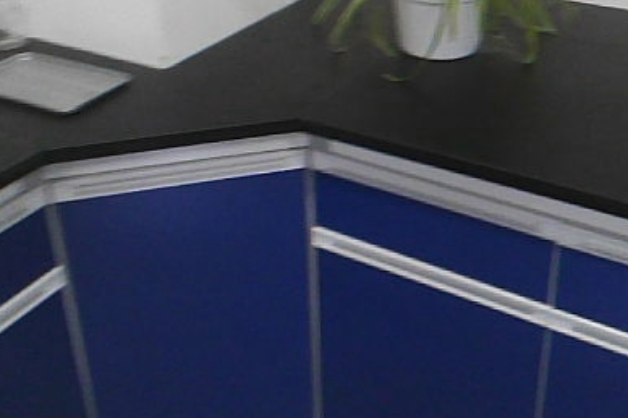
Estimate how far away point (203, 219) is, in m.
1.239
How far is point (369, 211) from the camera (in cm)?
122.7
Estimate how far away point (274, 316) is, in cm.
136.2
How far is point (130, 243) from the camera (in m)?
1.230
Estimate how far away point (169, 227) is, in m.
1.232
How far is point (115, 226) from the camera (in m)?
1.212
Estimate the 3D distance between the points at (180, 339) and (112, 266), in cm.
18.7
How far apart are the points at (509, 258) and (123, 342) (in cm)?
64.6
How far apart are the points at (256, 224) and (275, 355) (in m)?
0.281
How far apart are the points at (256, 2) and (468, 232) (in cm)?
64.8
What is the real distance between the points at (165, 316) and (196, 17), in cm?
50.6
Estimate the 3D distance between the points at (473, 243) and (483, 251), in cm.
1.8
